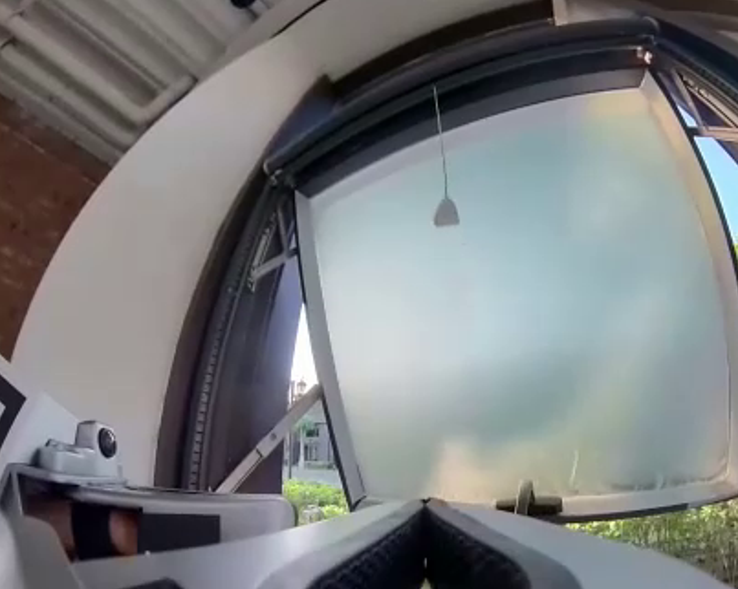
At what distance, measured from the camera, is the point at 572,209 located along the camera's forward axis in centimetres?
39.6

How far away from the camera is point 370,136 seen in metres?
0.567

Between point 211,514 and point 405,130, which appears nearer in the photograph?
point 211,514

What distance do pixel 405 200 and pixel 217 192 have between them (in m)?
0.415

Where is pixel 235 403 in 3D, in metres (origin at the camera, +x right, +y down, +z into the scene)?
(-0.235, 0.174, 0.441)

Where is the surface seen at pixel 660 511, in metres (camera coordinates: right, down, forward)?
(0.452, 0.319, 0.192)

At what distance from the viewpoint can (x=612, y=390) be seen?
1.018 ft

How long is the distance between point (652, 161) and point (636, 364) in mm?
357

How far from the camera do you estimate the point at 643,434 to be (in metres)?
0.261

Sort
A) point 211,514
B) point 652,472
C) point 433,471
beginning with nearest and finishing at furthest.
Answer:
point 211,514 < point 652,472 < point 433,471

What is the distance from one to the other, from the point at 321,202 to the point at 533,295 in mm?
538

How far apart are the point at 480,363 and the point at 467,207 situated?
0.954 ft

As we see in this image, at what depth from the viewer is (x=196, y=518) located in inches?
3.40

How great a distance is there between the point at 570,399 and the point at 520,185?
38.7 centimetres

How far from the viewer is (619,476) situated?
263mm

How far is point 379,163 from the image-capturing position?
0.626 metres

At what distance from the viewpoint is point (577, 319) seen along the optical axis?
365 millimetres

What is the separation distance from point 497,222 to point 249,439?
23.23 inches

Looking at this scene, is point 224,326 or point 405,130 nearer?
point 224,326

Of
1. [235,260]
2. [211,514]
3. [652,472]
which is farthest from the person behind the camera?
[235,260]

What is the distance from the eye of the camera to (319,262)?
684 millimetres

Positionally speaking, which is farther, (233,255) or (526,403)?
(233,255)

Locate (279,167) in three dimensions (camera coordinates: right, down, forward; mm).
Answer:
(-211, -297, 651)
